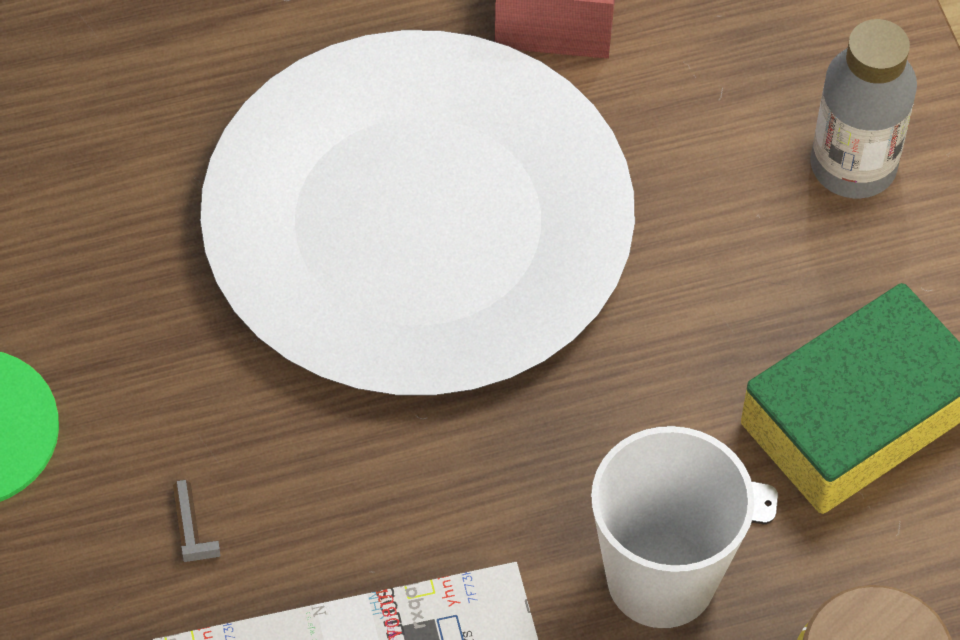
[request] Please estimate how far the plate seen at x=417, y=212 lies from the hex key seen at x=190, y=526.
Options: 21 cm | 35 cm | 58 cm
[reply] 21 cm
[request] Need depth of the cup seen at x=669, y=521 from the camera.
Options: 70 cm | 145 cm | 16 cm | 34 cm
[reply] 145 cm
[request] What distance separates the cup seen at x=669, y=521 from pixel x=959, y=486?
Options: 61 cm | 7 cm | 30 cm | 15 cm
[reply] 15 cm
